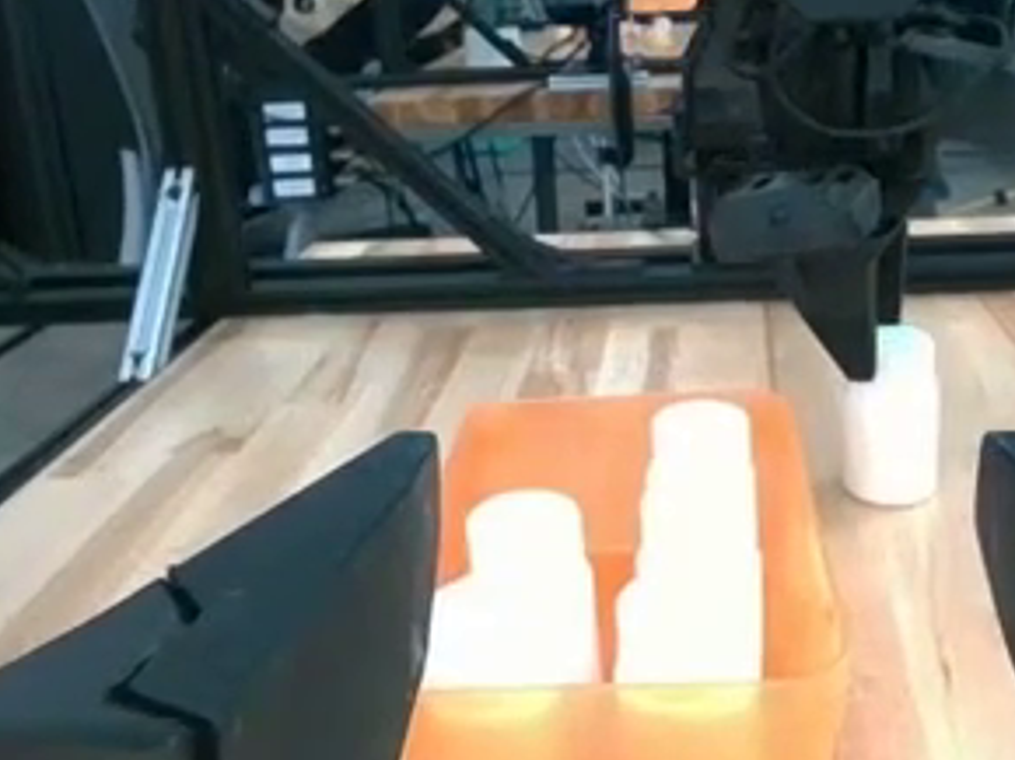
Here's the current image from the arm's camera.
how wide is the bottle at pixel (894, 408), more than 7 centimetres?
(a) Yes
(b) No
b
how long is the thing, the bottle at pixel (894, 408)
(a) 8 centimetres
(b) 17 centimetres
(c) 37 centimetres
a
For this image, determine the depth of the bottle at pixel (894, 408).
(a) 106 centimetres
(b) 22 centimetres
(c) 48 centimetres
c
